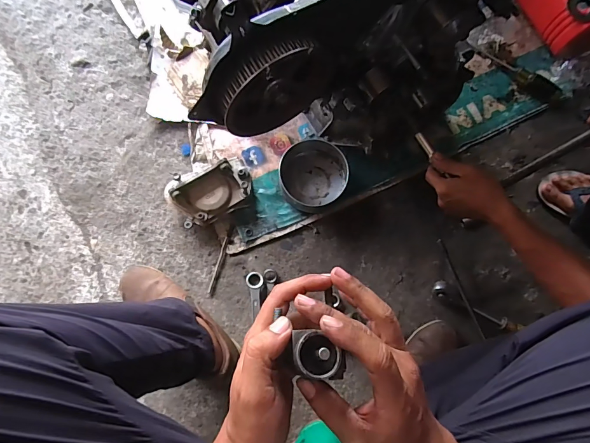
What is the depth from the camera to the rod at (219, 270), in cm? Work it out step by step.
Edge pixels: (228, 236), (208, 296)
Real size across the line of sight ≈ 13.3 cm
Size in pixels = √((228 - 208)² + (296 - 236)²) = 63 px
Focal length ≈ 360 px
Distance from the camera = focal length · real size / size in pixels = 360 · 13.3 / 63 = 76.0 cm
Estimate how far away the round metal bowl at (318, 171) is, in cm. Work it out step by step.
Edge pixels: (314, 138), (314, 213)
Real size across the line of sight ≈ 16.2 cm
Size in pixels = 213 - 138 = 75 px
Distance from the camera = focal length · real size / size in pixels = 360 · 16.2 / 75 = 77.8 cm
